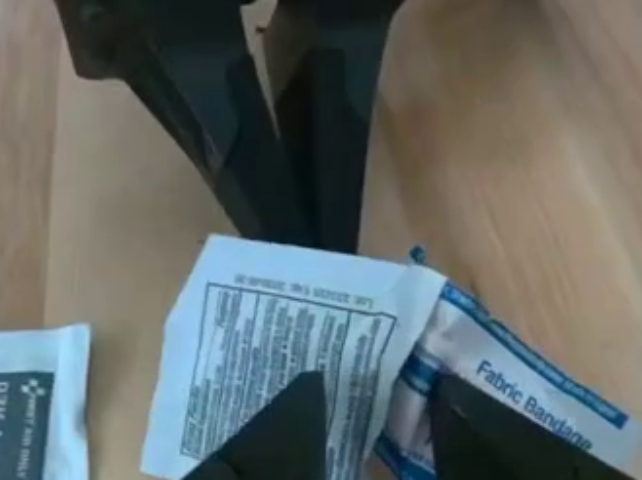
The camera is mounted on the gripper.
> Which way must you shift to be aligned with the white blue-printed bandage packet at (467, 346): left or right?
Looks like right.
